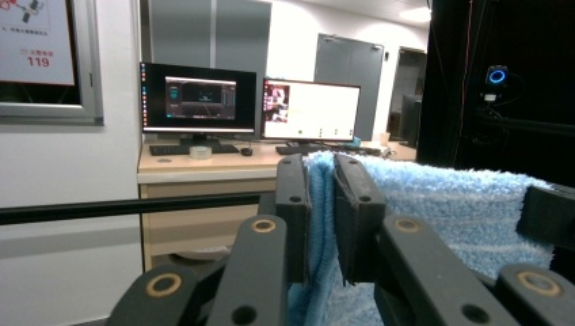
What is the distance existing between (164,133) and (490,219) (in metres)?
1.623

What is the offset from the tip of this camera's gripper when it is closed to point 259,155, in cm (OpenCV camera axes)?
(-15.7, -4.8, 143.1)

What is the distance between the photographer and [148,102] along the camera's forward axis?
4.880ft

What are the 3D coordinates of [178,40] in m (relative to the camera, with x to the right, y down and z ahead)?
(-0.623, -0.699, 1.665)

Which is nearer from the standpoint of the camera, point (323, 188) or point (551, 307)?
point (551, 307)

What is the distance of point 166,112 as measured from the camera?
60.36 inches

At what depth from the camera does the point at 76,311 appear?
47.30 inches

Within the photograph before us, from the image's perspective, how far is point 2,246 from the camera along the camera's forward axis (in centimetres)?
104.5

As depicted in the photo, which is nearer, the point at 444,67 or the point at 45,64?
the point at 45,64

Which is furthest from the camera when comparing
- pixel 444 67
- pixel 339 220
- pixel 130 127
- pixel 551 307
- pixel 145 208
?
pixel 444 67

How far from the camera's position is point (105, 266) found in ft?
3.950

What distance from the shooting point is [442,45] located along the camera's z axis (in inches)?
48.62

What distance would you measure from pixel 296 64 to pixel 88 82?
3.314 m

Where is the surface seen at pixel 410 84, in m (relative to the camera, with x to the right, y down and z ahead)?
(2.139, -1.370, 5.133)

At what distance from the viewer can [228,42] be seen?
177.5 centimetres

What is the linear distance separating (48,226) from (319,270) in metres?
1.362

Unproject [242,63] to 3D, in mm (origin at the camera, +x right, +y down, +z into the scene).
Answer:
(-286, -625, 1836)

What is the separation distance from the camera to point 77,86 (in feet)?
3.294

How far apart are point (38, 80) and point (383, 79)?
4641 millimetres

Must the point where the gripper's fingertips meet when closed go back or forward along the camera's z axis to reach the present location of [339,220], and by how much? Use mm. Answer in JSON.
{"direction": "back", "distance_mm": 27}

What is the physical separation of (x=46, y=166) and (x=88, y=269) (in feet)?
1.465

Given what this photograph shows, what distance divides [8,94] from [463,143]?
1768 mm

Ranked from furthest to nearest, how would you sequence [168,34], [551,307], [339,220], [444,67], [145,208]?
[168,34]
[444,67]
[145,208]
[339,220]
[551,307]

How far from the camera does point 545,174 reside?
1192 millimetres

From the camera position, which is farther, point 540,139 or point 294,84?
point 294,84

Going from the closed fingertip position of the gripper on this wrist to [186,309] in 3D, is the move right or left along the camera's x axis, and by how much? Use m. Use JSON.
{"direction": "left", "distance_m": 0.028}

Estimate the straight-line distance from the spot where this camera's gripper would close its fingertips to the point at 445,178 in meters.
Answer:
0.063
